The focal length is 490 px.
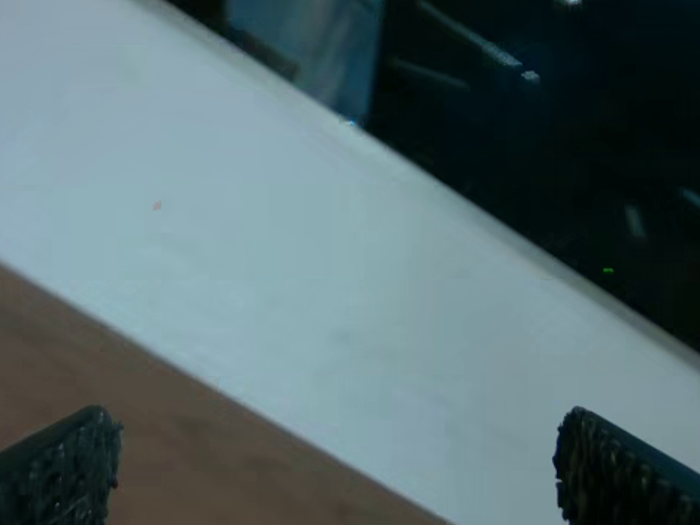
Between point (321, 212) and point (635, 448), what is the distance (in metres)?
0.550

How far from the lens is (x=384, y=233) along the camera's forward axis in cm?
61.8

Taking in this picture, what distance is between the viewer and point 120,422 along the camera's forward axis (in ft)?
1.537

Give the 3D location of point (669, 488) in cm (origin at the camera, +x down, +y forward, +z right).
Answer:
(3.0, 6.5, 4.3)

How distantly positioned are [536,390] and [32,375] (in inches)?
23.34

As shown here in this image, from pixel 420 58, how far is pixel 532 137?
0.606 feet

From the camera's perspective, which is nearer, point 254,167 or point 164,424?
point 164,424

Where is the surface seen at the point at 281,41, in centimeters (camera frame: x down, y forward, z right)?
(-28.4, 61.9, -8.8)

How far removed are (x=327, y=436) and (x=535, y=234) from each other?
1.301 feet

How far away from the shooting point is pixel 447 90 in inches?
25.28

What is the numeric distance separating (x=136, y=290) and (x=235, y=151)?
0.217 meters

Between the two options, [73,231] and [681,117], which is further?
[681,117]

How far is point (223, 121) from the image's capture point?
1.942ft

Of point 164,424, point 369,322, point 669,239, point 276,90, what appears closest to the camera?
point 164,424

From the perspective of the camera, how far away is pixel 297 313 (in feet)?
2.054

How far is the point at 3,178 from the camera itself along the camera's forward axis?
23.17 inches

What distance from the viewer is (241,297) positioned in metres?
0.620

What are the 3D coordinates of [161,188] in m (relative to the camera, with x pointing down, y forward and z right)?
(-0.092, 0.598, -0.234)

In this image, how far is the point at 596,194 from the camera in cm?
67.5

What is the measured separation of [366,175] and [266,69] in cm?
18.1

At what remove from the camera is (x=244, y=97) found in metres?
0.591

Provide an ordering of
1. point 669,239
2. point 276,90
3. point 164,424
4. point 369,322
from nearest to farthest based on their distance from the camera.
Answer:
point 164,424
point 276,90
point 369,322
point 669,239
